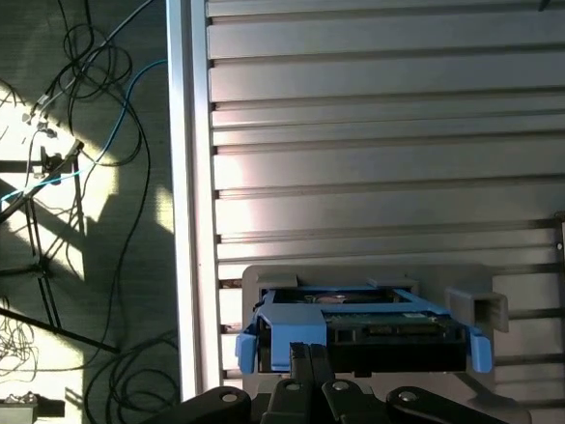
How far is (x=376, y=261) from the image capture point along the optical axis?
0.337m

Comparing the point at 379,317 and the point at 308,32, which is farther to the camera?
the point at 308,32

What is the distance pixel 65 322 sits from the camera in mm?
1184

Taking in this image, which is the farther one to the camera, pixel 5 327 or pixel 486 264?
pixel 5 327

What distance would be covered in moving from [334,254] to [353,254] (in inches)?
0.64

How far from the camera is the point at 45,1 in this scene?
3.949ft

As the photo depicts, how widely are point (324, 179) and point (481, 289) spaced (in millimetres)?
166

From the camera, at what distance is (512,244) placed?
33.5cm

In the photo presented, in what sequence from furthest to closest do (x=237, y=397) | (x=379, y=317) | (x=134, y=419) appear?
(x=134, y=419) → (x=379, y=317) → (x=237, y=397)

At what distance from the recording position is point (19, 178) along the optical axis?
1.187 meters

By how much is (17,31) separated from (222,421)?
1.505 metres

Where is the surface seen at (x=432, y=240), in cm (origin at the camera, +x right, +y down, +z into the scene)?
(13.3, 2.6, 33.7)

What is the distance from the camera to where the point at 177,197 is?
1.124 ft

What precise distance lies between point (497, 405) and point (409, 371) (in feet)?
0.188

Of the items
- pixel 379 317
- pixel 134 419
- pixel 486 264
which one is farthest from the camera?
pixel 134 419

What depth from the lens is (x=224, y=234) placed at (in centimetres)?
34.3

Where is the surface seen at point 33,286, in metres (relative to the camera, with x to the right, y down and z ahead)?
(-0.768, 0.229, 1.177)

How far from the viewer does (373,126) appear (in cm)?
34.2

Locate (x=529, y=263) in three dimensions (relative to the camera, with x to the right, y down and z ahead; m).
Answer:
(0.221, 0.046, 0.334)

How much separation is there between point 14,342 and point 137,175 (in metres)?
0.644

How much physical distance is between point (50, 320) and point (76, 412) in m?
0.316

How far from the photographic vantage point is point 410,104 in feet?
1.122

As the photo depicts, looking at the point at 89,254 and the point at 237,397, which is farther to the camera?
the point at 89,254
